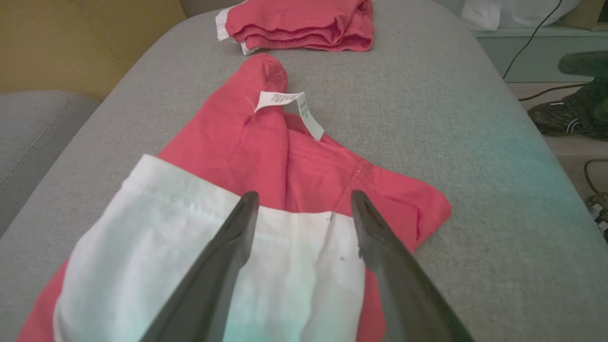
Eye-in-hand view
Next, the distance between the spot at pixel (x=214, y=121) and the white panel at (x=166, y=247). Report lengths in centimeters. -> Approximately 8.9 cm.
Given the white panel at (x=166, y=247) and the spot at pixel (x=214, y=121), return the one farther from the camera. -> The spot at pixel (x=214, y=121).
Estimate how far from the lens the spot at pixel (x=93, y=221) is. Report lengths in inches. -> Approximately 6.4 in.
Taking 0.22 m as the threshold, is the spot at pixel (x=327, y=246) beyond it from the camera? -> No.
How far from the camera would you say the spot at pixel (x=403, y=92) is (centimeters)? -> Approximately 20.7 cm.
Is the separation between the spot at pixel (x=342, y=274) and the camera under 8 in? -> Yes.
